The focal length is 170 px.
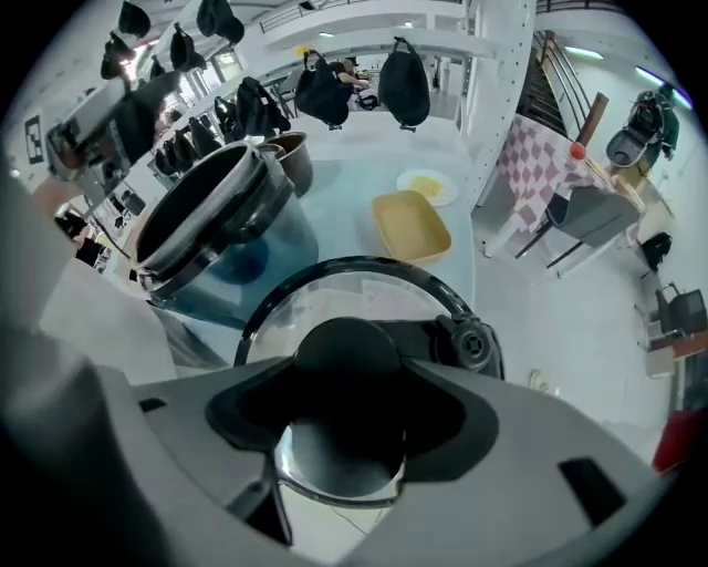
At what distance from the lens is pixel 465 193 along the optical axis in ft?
1.139

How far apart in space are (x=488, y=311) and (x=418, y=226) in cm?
89.0

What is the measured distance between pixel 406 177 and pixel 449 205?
139 millimetres

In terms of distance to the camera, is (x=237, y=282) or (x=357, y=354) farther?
(x=237, y=282)

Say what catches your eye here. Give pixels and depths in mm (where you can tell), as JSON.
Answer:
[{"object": "cooker", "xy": [210, 217], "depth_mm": 115}, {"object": "lid", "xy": [365, 290]}]

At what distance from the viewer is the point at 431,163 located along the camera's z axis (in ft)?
1.587

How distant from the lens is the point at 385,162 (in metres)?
0.441

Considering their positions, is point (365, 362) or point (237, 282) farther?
point (237, 282)

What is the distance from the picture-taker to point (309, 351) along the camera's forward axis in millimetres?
95

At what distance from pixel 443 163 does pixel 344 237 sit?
1.650ft

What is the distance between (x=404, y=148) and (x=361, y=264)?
63.9 cm

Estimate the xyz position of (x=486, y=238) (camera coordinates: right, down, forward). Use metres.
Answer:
(0.973, -0.293, 1.004)

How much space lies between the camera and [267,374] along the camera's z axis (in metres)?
0.078

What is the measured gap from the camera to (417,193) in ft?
1.020

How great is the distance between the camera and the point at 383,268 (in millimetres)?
149

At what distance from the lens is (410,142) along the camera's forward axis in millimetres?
548

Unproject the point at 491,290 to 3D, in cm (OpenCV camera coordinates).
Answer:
(87.1, 7.4, 86.3)

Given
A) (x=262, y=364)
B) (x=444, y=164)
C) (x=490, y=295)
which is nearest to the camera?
(x=262, y=364)
